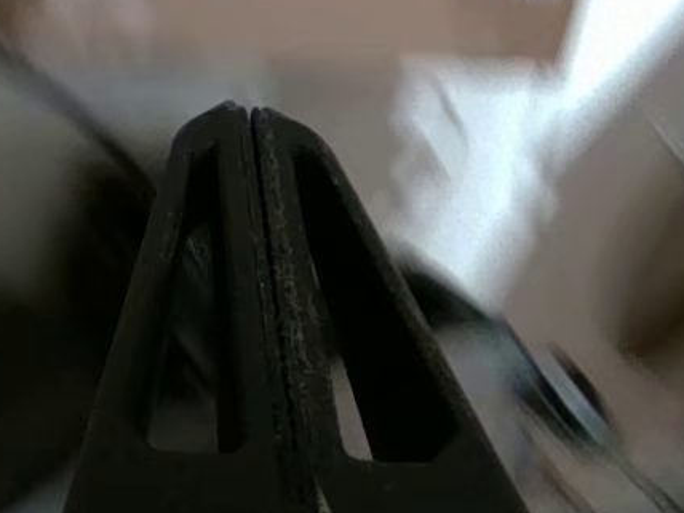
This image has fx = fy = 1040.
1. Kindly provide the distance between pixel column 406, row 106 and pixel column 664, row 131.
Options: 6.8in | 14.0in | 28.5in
14.0in
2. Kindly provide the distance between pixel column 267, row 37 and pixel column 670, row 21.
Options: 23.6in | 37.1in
23.6in
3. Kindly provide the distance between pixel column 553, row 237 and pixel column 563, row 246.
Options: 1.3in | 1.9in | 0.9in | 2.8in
0.9in
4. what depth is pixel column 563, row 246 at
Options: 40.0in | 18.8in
40.0in
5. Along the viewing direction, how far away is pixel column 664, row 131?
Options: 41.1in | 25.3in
41.1in
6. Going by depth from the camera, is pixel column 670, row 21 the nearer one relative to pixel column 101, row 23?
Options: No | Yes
No
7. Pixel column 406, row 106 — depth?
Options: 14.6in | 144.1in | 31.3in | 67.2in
31.3in
